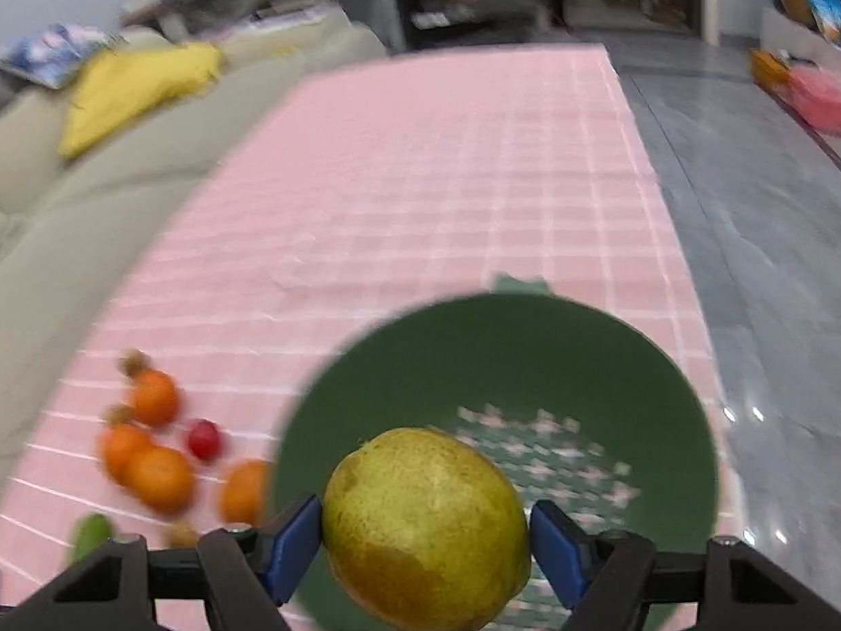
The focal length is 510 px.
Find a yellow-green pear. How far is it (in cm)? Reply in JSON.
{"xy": [426, 530], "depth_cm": 11.1}
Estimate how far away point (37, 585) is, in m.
0.287
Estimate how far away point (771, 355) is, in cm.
76.6
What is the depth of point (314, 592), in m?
0.195
